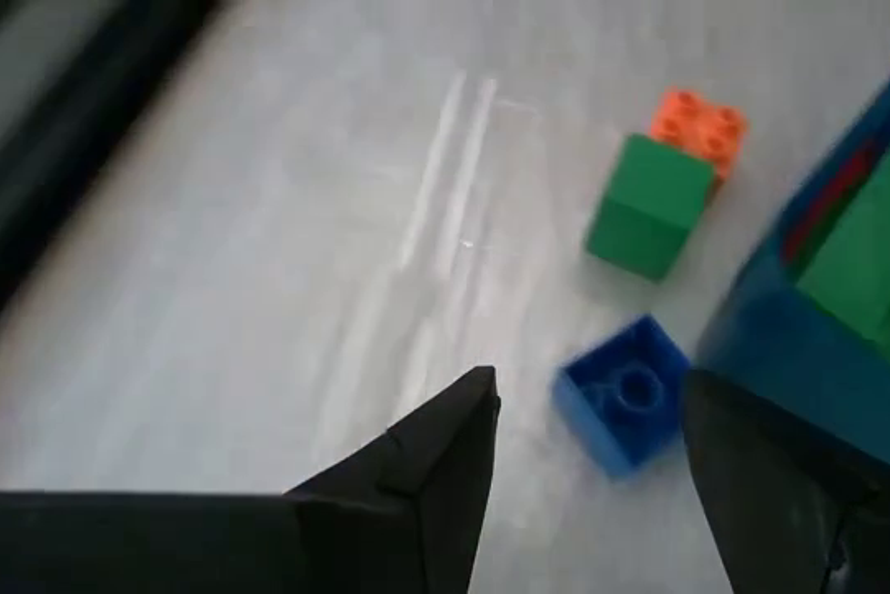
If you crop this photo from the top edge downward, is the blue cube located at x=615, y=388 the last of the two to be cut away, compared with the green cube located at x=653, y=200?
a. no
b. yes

b.

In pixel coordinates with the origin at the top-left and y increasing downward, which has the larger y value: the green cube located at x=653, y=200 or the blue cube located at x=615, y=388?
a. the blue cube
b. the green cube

a.

